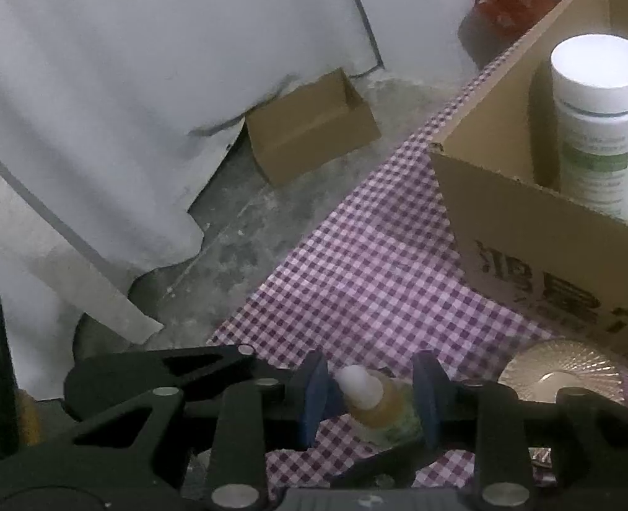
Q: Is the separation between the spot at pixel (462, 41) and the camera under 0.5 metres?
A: No.
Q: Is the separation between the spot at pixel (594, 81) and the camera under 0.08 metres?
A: No.
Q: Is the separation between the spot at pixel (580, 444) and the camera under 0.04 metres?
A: No.
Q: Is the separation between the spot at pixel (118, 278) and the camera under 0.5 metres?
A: No.
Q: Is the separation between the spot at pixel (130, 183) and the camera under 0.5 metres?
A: No.
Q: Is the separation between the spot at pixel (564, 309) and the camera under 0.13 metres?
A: No.
